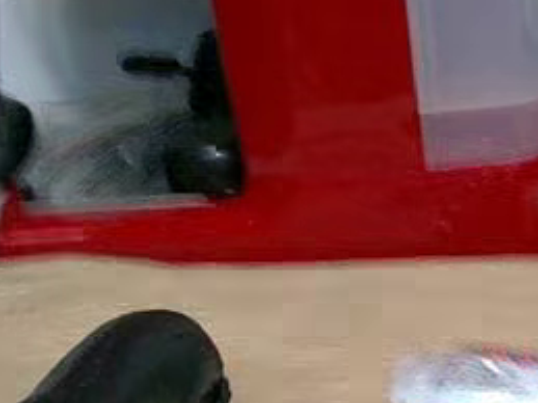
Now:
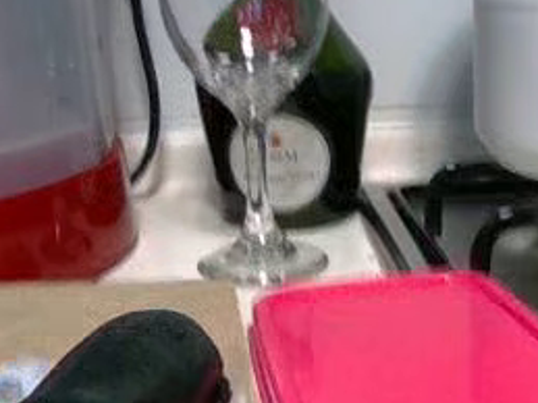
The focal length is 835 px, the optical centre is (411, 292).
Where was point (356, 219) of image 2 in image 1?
out of view
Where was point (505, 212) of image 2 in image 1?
out of view
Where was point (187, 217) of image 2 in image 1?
out of view
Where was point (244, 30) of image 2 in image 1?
out of view
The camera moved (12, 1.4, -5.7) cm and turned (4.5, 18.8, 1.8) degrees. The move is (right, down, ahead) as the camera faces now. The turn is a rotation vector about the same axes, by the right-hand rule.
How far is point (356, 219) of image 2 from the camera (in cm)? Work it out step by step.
Match in image 1: out of view, so can't triangulate
Estimated depth ≈ 50.4 cm
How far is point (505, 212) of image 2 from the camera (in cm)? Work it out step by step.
Match in image 1: out of view, so can't triangulate
Estimated depth ≈ 36.3 cm
